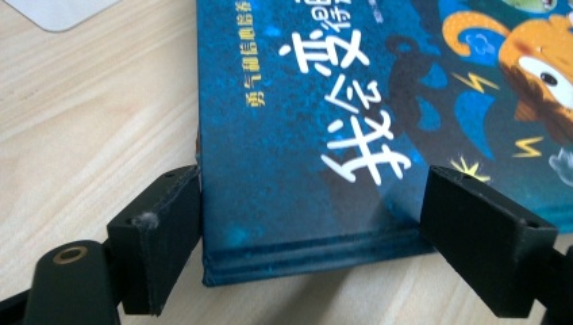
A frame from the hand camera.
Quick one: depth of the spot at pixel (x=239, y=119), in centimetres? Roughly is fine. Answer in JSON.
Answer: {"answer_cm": 11}
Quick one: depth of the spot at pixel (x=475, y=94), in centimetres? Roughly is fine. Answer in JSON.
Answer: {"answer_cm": 13}
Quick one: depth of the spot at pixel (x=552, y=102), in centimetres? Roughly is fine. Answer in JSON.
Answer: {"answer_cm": 13}
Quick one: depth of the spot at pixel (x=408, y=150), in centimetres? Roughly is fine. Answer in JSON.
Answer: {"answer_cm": 11}
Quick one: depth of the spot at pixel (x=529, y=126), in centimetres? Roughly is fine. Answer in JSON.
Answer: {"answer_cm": 12}
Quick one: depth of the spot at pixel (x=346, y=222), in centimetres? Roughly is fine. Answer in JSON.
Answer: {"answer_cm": 9}
